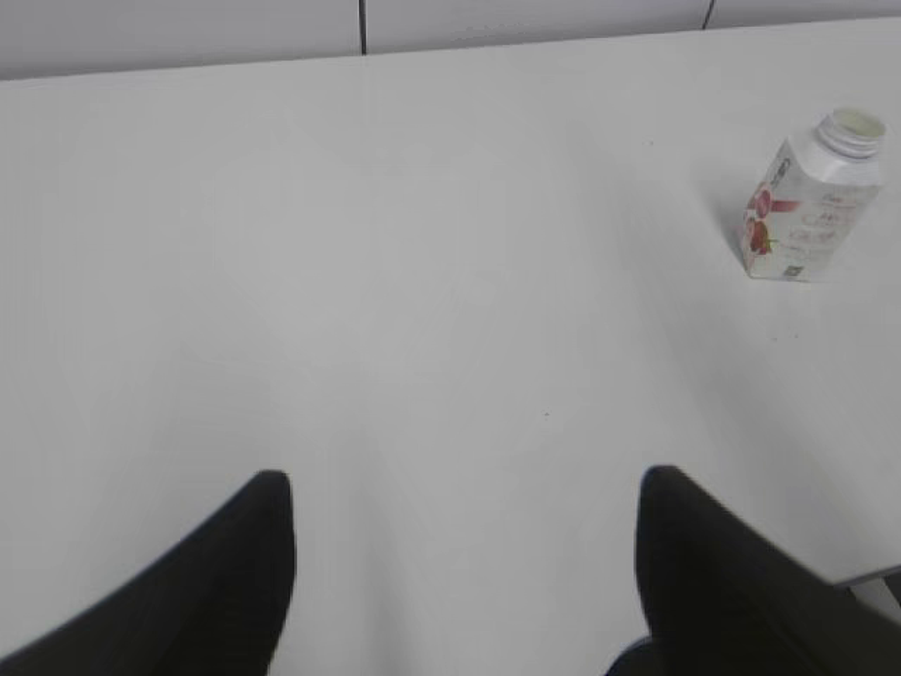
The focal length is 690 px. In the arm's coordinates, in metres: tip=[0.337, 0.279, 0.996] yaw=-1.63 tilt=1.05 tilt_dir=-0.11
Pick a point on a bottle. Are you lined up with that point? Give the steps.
Bottle: pixel (813, 200)
Where the gripper would land if lowered vertically: below the image
Gap right in the image ≈ 0.214 m
Gap up in the image ≈ 0.257 m
Image right, in the arm's axes = (cos(yaw), sin(yaw)) = (cos(-1.63), sin(-1.63)) = (-0.059, -0.998)
Image up, in the arm's axes = (-sin(yaw), cos(yaw)) = (0.998, -0.059)
Move = gap right * image right + gap up * image up = 0.214 * (-0.059, -0.998) + 0.257 * (0.998, -0.059) = (0.244, -0.229) m
Target = tip + move = (0.337, 0.279) + (0.244, -0.229) = (0.581, 0.050) m
Length of the move = sqrt(0.244^2 + (-0.229)^2) = 0.335 m
Lined up (within 0.02 m)? 0.335 >= 0.02, so no
